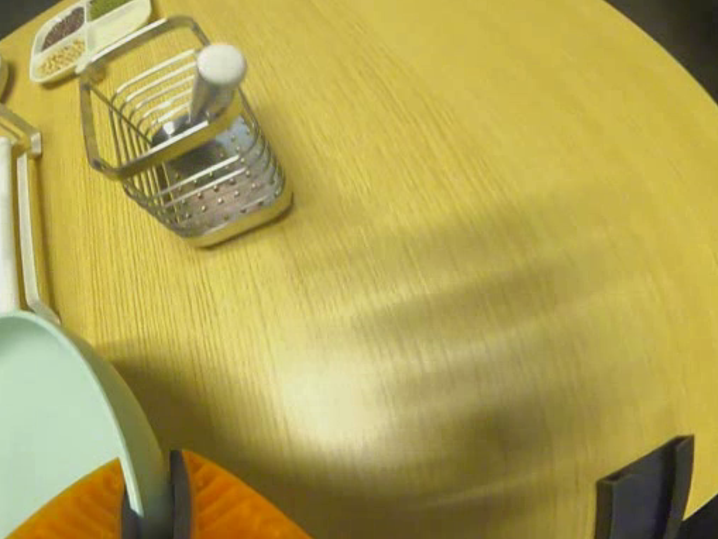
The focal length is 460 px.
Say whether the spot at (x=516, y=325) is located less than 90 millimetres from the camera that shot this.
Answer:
no
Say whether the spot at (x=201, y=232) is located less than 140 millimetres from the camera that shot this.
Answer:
no
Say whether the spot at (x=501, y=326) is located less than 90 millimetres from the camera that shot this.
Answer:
no
